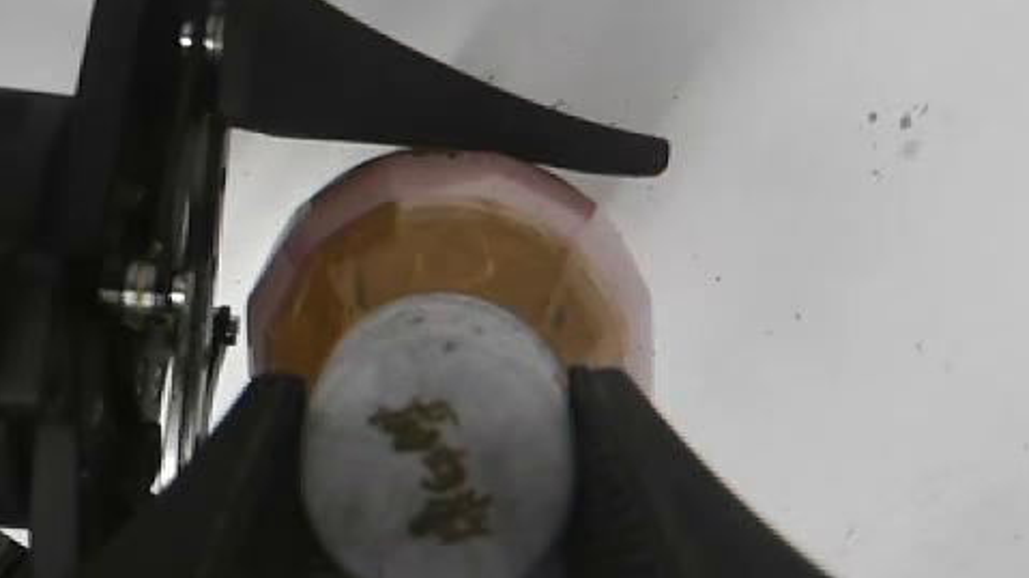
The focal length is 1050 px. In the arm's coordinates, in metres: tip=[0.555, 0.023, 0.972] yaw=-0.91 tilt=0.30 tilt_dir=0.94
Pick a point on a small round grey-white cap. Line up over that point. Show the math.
Small round grey-white cap: at (441, 448)
Going straight down, the gripper lands at: (441, 453)
Offset right in the image ≈ 0.001 m
Offset up in the image ≈ 0.006 m
Image right, in the arm's axes = (cos(yaw), sin(yaw)) = (cos(-0.91), sin(-0.91)) = (0.614, -0.790)
Image up, in the arm's axes = (-sin(yaw), cos(yaw)) = (0.790, 0.614)
Move = offset right × image right + offset up × image up = 0.001 × (0.614, -0.790) + 0.006 × (0.790, 0.614) = (0.005, 0.003) m
Goal = tip + move = (0.555, 0.023) + (0.005, 0.003) = (0.560, 0.026) m
Length of the move = √(0.005² + 0.003²) = 0.006 m
Lined up already (within 0.02 m)? 0.006 < 0.02, so yes
